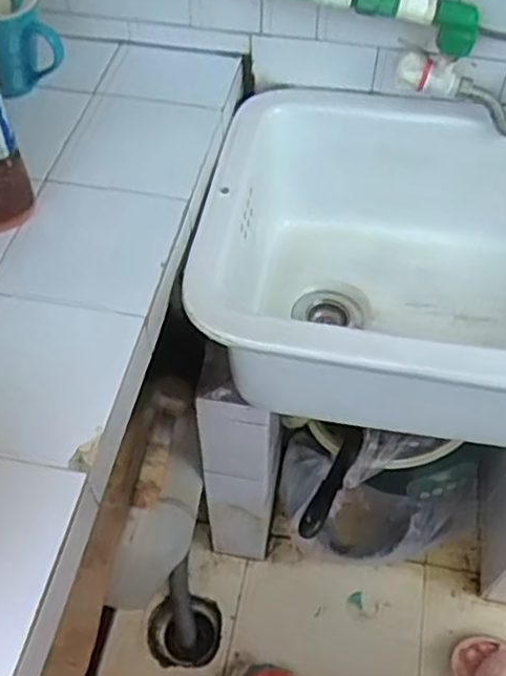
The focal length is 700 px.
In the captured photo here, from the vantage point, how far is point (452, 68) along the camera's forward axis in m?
0.79

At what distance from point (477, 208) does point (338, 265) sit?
20.7cm

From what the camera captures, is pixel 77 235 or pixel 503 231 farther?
pixel 503 231

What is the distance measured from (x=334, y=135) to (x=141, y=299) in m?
0.34

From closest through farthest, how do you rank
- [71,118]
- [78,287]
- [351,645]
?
[78,287] < [71,118] < [351,645]

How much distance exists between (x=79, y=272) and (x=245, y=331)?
0.655ft

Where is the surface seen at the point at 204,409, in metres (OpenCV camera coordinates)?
(-0.058, 0.086, 0.832)

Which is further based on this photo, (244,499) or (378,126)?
(244,499)

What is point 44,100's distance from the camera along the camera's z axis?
805 millimetres

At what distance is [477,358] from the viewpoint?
61.5cm

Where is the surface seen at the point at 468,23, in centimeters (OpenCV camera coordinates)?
(23.5, -34.2, 76.2)

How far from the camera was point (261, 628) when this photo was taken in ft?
3.72

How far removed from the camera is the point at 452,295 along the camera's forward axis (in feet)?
3.29

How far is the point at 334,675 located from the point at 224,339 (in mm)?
706

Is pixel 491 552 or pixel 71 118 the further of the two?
pixel 491 552

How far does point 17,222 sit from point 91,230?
79 millimetres

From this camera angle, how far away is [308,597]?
3.851 feet

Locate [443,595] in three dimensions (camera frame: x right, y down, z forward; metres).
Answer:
(0.318, 0.430, 1.161)

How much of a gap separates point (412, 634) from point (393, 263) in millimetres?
604

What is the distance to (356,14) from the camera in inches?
29.68

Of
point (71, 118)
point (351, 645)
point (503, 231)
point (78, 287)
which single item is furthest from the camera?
point (351, 645)

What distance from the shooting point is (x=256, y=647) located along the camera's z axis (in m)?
1.11

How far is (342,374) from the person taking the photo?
64.6cm
